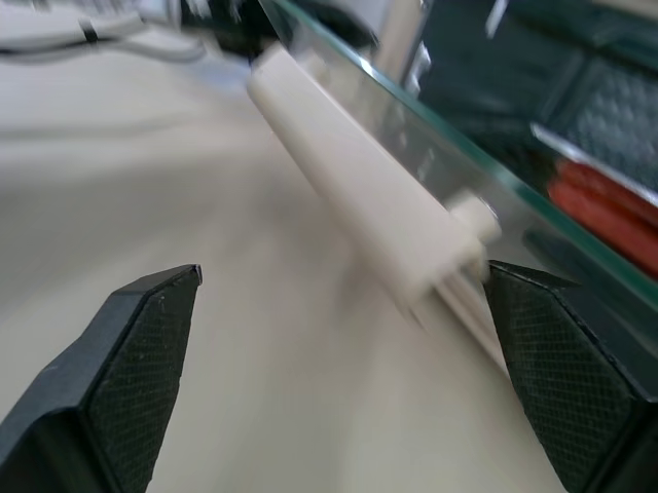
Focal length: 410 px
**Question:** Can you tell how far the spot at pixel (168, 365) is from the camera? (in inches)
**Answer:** Around 3.1 inches.

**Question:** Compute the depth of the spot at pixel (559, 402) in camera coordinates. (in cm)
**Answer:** The spot at pixel (559, 402) sits about 6.9 centimetres away.

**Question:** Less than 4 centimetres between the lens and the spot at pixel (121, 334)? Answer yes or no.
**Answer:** No

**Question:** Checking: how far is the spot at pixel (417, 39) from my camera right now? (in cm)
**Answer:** 24.9 centimetres, roughly.

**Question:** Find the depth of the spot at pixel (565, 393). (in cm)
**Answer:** The camera is 6.7 centimetres from the spot at pixel (565, 393).

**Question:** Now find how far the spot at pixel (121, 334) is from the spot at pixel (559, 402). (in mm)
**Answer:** I get 74 millimetres.

